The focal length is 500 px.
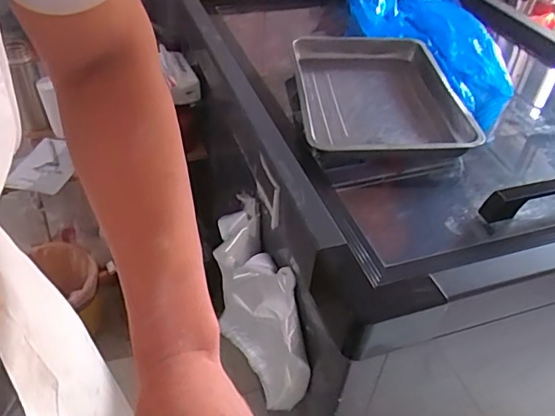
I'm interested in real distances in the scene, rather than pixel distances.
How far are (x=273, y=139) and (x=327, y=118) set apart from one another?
153mm

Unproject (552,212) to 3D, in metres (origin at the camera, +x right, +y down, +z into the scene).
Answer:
(0.407, 0.007, 0.744)

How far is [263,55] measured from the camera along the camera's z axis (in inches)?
68.18

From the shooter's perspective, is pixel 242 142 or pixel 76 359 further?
pixel 242 142

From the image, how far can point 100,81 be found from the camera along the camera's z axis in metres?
0.363

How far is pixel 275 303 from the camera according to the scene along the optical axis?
838mm

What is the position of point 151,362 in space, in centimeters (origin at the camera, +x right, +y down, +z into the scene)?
(-8.8, 10.9, 35.0)

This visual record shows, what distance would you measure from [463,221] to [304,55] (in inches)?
19.53

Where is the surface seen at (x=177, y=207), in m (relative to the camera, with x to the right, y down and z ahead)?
(-0.078, -0.001, 0.391)

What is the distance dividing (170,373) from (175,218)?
114 mm

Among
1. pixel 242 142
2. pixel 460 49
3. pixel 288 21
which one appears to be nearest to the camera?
pixel 242 142

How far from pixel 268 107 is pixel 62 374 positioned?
0.552 meters

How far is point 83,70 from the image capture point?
1.188 ft

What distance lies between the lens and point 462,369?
1470 mm

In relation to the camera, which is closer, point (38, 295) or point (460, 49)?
point (38, 295)

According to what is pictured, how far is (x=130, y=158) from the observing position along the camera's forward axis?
0.374m

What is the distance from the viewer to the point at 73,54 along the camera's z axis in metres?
0.358

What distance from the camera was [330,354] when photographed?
0.726 metres

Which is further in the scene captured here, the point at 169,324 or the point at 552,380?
the point at 552,380

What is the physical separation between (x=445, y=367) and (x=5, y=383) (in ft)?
4.389

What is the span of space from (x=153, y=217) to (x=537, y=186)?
564 mm

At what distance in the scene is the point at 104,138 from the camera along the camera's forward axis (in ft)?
1.218

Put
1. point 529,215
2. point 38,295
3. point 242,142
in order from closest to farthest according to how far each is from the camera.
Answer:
1. point 38,295
2. point 529,215
3. point 242,142
